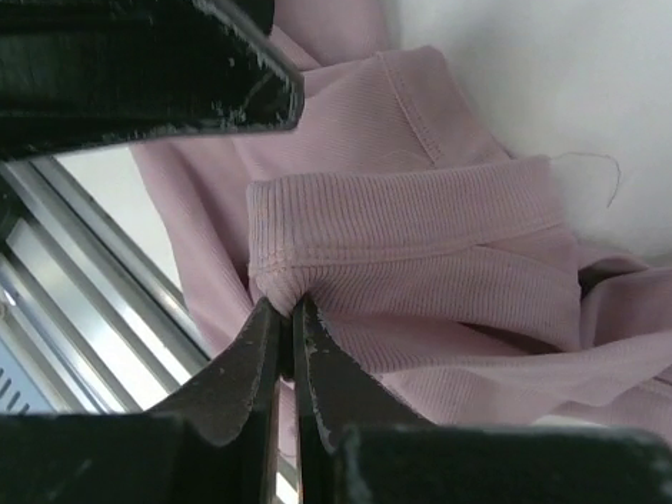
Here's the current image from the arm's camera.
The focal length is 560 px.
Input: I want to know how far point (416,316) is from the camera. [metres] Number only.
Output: 0.170
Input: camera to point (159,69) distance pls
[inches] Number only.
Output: 4.0
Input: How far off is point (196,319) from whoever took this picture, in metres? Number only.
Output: 0.285
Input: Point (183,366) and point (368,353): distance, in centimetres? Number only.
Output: 18.0
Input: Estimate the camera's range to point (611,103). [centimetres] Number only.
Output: 23.5
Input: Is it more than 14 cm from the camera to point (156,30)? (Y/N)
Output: N
